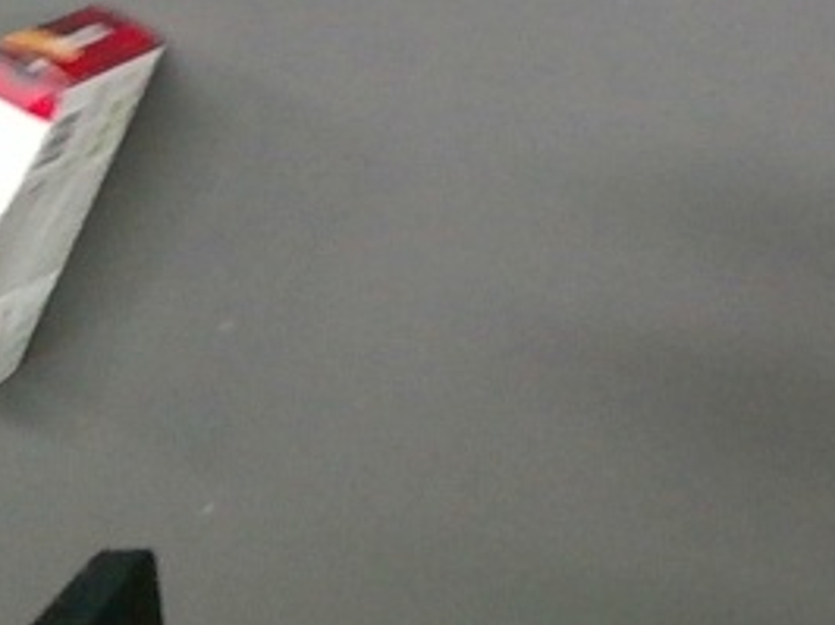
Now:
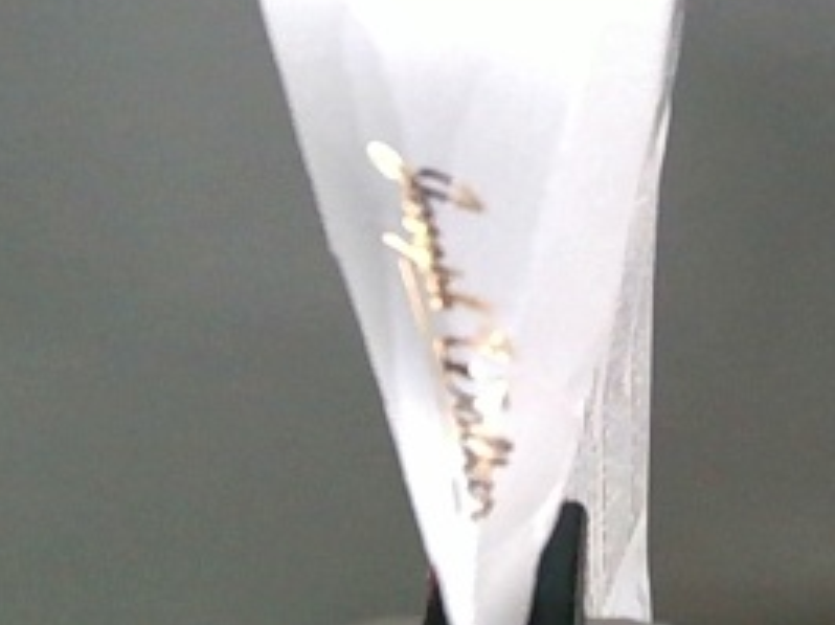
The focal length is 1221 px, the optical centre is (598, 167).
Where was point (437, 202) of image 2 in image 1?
out of view
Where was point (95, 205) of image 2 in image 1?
[731, 203]
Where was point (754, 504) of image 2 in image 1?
out of view
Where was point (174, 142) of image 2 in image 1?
[803, 144]
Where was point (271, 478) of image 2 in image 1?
out of view
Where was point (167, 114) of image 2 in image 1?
[799, 120]
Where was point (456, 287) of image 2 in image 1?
out of view
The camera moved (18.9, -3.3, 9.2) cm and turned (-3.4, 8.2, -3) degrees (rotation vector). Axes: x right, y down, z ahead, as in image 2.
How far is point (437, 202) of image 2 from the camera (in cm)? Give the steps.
In image 1: out of view, so can't triangulate
Estimated depth: about 11.3 cm
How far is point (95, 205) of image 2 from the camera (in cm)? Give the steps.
In image 1: (731, 203)
Lens distortion: small
Corrected for the turn = (731, 203) rotated by (3.4, -8.2, 3) degrees = (556, 133)
Parallax in x = 556 - 95 = 461 px
Pixels from centre = 556 - 598 = -42 px
Depth = (focal length * move right - pixels from centre * move ahead) / parallax = (1221 * 18.9 - (-42) * 9.2) / 461 = (23076.9 - (-386.4)) / 461 = 23463.3 / 461 = 50.9 cm
